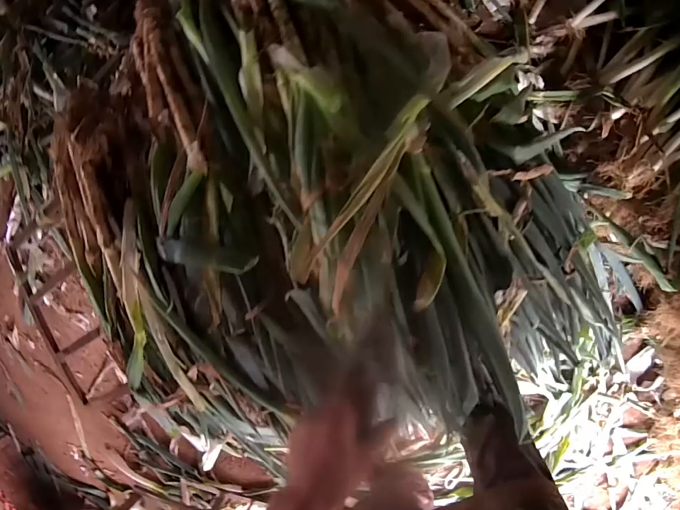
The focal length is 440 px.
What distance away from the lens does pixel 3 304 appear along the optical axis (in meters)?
1.40

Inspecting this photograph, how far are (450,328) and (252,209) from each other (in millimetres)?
384

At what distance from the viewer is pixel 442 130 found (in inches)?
25.48

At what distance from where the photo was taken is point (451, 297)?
0.64 metres

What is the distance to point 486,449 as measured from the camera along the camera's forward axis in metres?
0.65

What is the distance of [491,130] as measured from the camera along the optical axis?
0.69 metres

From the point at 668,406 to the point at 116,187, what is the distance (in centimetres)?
169.9

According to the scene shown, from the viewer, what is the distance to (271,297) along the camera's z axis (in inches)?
28.97

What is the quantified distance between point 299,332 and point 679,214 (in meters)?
0.98

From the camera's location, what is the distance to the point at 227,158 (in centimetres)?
75.7

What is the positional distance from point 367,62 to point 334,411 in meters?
0.53

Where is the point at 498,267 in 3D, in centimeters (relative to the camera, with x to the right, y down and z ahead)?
(25.4, 2.2, 66.5)

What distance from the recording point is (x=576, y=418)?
1.12m

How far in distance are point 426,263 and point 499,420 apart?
0.30 metres

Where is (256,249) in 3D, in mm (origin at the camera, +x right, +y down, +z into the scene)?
(-143, -8, 733)

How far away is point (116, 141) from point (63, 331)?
92.7cm

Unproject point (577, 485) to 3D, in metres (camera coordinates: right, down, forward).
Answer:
(0.791, 0.794, 1.162)

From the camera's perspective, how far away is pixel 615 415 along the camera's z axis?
1121mm
